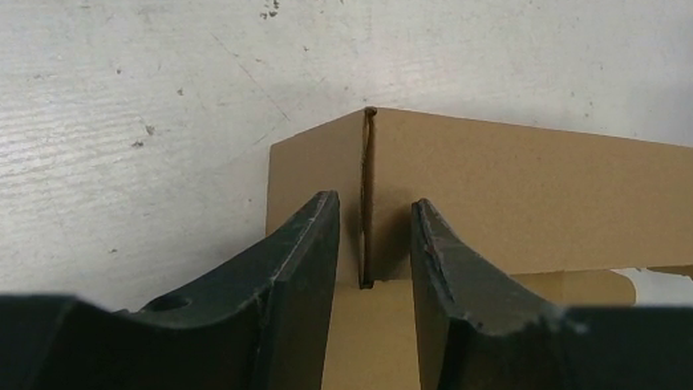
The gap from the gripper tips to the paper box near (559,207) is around 8 centimeters.
